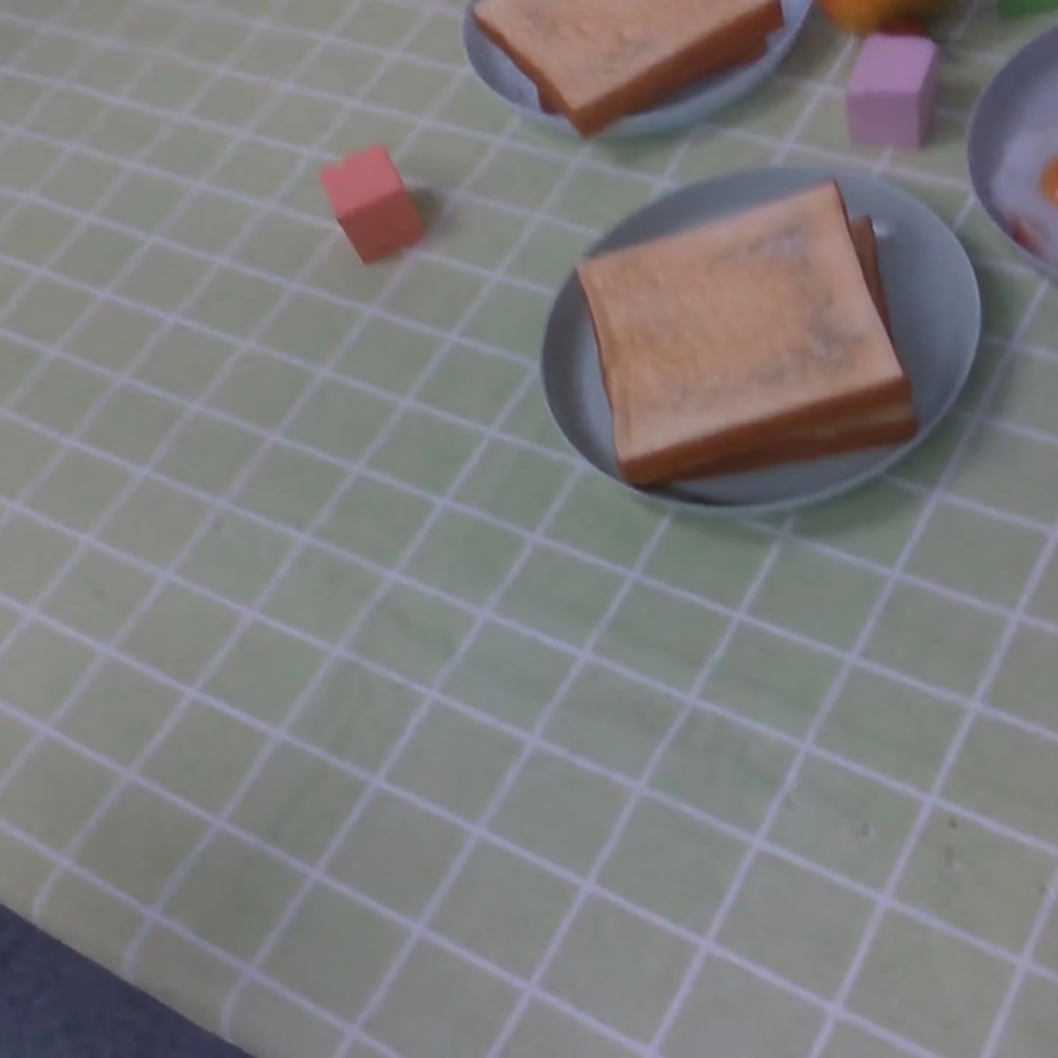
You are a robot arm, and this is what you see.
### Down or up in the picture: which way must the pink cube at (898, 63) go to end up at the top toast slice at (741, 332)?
Down

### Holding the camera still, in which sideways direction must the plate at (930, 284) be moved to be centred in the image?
Left

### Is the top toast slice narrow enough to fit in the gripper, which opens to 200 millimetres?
Yes

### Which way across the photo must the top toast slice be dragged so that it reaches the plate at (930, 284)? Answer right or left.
Right

